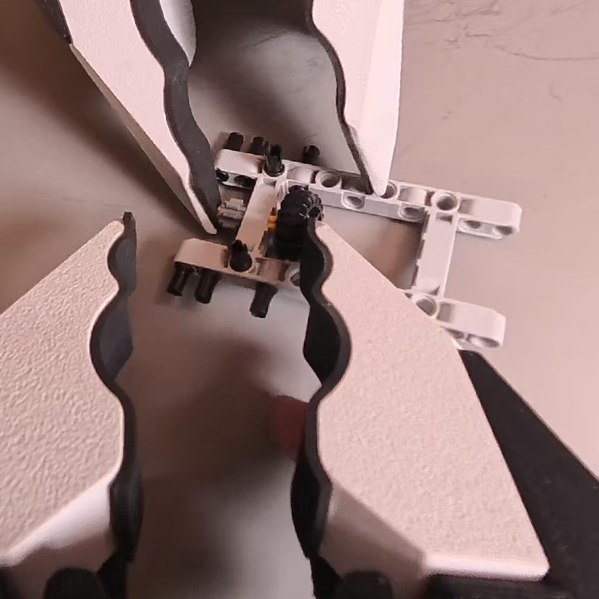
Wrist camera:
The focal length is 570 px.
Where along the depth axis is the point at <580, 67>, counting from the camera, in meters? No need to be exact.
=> around 0.17 meters
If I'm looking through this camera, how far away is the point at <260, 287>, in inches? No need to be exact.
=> around 6 inches
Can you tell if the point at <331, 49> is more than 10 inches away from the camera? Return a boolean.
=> false
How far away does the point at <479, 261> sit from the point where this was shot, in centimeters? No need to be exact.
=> around 16 centimeters
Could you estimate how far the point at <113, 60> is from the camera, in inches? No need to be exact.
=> around 5 inches
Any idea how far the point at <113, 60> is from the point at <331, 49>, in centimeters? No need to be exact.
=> around 5 centimeters
